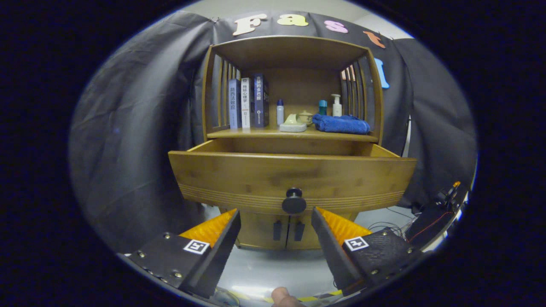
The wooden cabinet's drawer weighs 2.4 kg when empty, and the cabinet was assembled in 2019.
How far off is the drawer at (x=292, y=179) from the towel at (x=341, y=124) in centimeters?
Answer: 29.5
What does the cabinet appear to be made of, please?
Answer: The cabinet appears to be made of wood.
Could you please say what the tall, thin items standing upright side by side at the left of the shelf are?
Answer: They appear to be books.
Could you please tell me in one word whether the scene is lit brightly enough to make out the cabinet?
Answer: Yes
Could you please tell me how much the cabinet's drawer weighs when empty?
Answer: 2.4 kg
